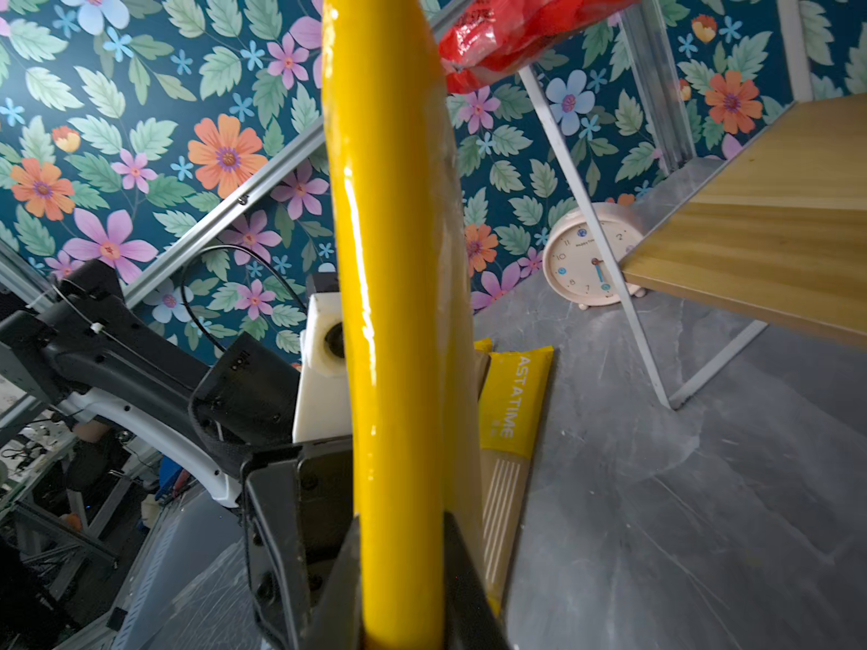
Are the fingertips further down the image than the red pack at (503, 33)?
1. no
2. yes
2.
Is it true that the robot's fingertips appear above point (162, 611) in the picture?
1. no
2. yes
2.
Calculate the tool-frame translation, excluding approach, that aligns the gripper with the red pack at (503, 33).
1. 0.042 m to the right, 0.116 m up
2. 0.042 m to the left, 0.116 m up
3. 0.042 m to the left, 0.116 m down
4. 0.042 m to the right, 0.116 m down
1.
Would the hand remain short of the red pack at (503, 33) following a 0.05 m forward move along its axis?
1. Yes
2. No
1.
